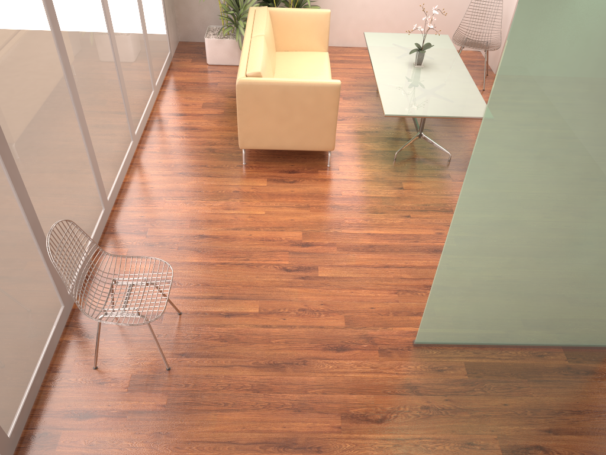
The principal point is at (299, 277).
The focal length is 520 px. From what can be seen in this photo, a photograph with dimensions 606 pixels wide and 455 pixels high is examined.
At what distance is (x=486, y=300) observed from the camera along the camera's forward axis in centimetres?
309

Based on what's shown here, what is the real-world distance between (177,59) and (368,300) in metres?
4.41

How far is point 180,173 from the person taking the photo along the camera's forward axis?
468 cm

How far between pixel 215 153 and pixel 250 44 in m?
1.04

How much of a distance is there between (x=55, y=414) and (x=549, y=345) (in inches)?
120

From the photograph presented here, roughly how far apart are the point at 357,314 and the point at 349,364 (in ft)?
1.38

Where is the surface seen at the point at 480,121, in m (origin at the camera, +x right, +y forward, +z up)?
(1.93, 5.55, 1.67)

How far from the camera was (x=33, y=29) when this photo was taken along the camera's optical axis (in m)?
2.90

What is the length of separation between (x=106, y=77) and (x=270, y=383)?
274cm

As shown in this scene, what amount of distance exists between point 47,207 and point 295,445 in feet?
6.60

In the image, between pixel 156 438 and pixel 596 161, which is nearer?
pixel 596 161

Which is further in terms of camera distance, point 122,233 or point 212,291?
point 122,233

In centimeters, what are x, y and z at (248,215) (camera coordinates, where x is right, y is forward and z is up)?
(-41, 429, 52)

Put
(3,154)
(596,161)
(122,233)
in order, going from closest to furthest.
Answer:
(596,161) → (3,154) → (122,233)

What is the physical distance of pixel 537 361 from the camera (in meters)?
3.34

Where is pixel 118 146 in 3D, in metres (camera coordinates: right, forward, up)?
(-1.52, 4.40, 1.11)

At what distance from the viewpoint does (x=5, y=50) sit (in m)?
2.62

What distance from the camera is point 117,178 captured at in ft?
14.4

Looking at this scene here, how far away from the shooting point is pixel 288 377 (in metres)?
3.18

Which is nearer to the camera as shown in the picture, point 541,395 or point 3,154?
point 3,154

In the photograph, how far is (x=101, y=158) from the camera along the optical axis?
401 centimetres

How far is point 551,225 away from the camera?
8.83 feet

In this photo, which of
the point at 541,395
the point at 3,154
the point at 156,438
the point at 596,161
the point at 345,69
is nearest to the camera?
the point at 596,161
